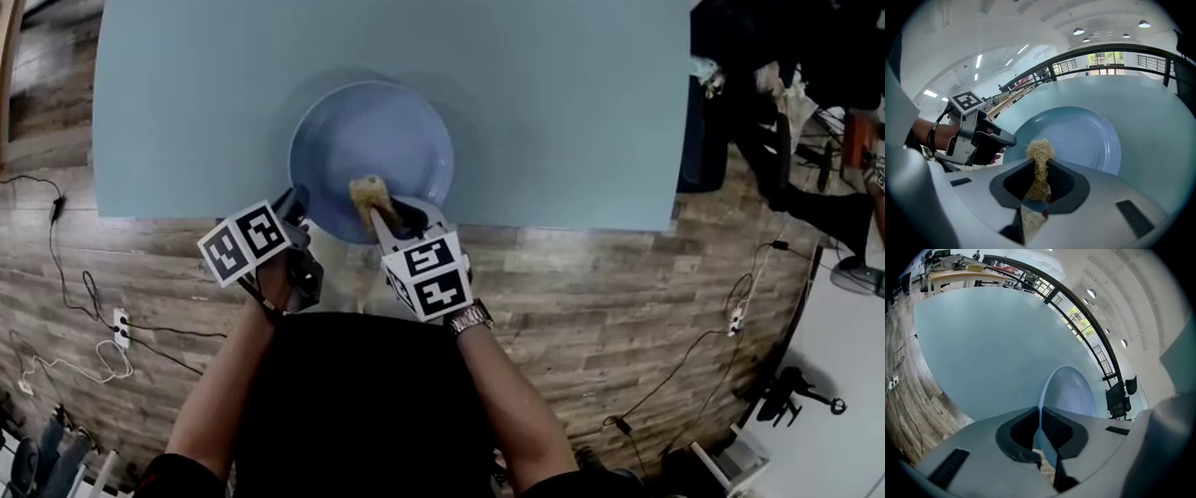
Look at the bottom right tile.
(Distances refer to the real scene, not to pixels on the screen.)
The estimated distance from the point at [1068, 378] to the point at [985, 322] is 250 millimeters.
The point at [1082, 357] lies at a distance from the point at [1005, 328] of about 471 millimeters.
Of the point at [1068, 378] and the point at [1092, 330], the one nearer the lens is the point at [1068, 378].
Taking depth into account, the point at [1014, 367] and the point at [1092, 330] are 8082 millimeters apart.
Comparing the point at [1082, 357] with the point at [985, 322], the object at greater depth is the point at [1082, 357].
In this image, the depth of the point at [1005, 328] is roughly 154 millimeters.
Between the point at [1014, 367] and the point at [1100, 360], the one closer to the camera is the point at [1014, 367].
